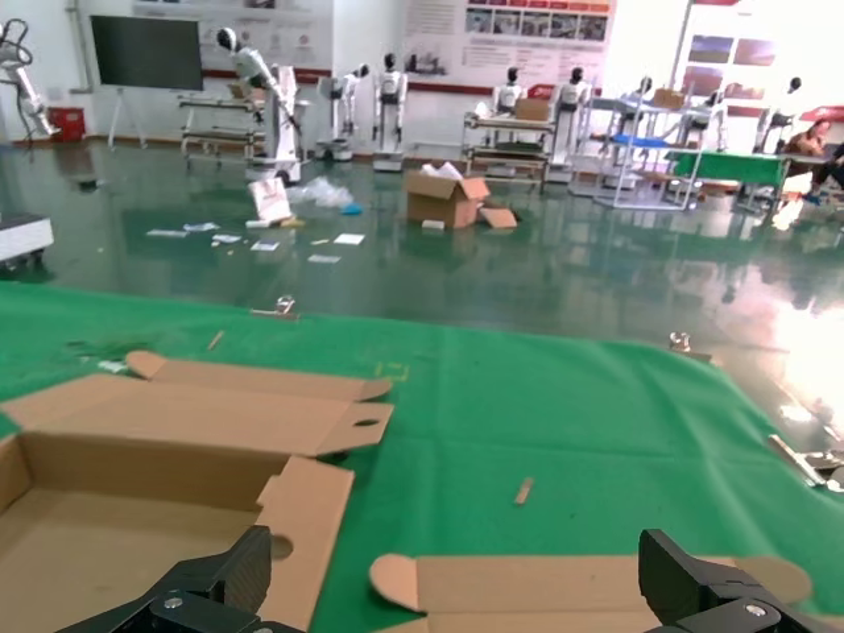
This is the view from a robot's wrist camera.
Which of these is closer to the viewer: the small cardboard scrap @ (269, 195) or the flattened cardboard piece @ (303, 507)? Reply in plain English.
The flattened cardboard piece is nearer.
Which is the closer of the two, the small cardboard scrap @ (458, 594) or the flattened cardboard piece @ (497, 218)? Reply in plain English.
I'd say the small cardboard scrap.
